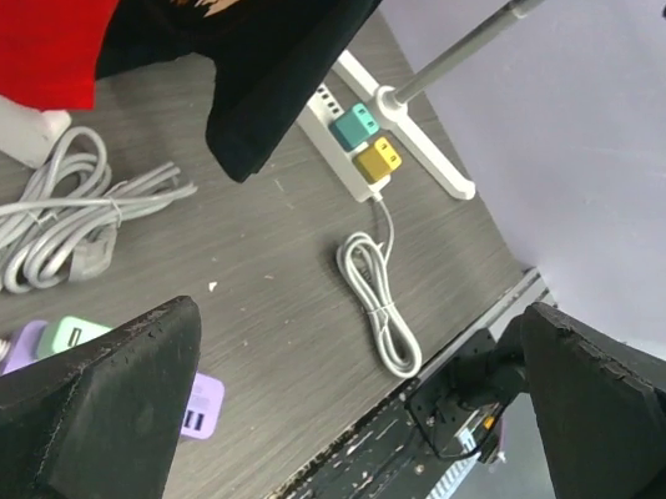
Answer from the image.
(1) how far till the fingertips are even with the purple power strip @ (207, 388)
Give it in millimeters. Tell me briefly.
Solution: I'd say 110 mm.
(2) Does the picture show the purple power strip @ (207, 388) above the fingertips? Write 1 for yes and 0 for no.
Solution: 0.
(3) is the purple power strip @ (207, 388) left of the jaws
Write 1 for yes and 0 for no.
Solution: 1
